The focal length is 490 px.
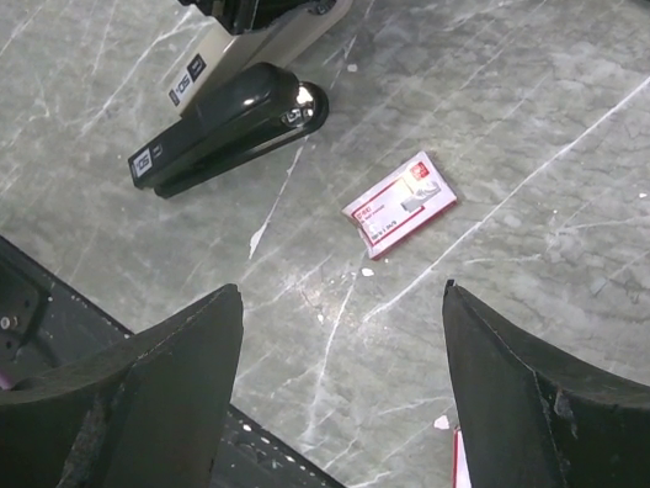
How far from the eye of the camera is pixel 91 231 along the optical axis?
0.416m

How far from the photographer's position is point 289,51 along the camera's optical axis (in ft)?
1.139

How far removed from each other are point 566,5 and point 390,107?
125mm

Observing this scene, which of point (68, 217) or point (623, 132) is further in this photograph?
point (68, 217)

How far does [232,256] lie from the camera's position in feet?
1.193

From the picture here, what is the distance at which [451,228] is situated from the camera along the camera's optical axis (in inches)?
11.98

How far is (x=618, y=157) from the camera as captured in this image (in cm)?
26.9

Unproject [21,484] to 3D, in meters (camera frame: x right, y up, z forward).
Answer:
(-0.036, -0.028, 0.060)

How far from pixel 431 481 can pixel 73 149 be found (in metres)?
0.387

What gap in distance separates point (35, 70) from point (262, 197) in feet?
0.877

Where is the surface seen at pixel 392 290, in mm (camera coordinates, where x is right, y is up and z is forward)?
(44, -30, 317)

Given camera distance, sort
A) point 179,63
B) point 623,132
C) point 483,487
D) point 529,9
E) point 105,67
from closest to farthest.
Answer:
point 483,487
point 623,132
point 529,9
point 179,63
point 105,67

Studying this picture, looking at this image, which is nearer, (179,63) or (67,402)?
(67,402)

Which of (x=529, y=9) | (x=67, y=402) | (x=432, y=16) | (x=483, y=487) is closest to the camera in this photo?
(x=67, y=402)

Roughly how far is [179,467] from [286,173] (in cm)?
26.8

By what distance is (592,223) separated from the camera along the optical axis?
273mm

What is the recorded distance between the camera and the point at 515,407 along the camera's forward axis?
0.078m

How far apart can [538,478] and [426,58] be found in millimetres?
296

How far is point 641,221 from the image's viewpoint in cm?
26.4

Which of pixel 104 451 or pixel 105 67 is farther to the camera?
pixel 105 67

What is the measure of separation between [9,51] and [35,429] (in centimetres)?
52.3

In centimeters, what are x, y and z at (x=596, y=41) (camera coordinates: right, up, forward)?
(16.4, 12.2, 27.6)

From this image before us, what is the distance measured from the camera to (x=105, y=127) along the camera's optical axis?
1.365 feet
